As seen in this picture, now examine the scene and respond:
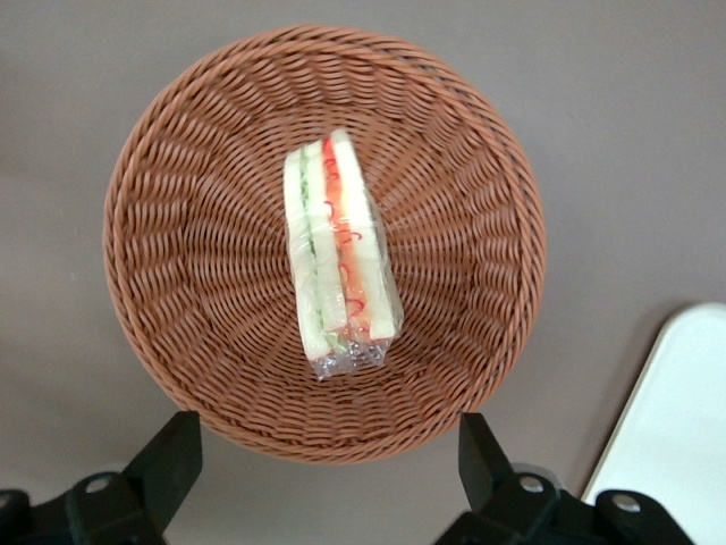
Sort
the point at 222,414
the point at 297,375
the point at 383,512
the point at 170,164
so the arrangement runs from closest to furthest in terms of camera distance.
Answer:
the point at 170,164 < the point at 222,414 < the point at 297,375 < the point at 383,512

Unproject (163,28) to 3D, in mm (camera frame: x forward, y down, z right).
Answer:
(311, -177, -144)

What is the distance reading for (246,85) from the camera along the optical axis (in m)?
0.28

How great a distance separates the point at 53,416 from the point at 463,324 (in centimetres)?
36.2

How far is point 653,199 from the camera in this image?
32.6 cm

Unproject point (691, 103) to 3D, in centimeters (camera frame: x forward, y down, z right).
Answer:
(31.0, -12.4, 23.0)

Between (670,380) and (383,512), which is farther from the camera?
(383,512)

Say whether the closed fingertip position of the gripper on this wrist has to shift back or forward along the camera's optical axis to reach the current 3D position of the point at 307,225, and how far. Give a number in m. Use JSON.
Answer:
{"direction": "forward", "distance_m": 0.087}

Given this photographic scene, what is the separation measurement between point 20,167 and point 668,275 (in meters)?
0.51

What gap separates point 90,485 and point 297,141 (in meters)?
0.25

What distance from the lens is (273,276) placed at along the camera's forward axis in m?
0.33

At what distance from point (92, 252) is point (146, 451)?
0.29m

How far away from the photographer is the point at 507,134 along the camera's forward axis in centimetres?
26.3

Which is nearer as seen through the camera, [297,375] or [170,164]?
[170,164]

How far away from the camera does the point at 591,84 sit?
1.014ft

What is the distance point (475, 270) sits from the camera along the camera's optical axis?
327mm

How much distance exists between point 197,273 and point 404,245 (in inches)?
6.26

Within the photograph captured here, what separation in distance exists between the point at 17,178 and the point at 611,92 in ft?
1.47

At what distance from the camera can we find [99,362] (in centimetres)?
37.1

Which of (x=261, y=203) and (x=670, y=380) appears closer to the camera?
(x=261, y=203)

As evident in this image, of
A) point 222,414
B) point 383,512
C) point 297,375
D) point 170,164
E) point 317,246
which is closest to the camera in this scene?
point 317,246

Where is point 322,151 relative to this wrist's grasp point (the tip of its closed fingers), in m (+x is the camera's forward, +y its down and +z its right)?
(0.108, -0.131, -0.015)

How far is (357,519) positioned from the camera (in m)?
0.40

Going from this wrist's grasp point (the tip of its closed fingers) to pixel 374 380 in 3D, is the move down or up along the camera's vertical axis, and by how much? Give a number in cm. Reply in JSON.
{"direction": "down", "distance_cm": 2.9}

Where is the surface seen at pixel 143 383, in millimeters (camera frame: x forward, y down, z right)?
(374, 89, -190)

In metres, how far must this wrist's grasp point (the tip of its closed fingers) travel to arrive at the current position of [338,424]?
0.18

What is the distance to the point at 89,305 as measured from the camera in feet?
1.18
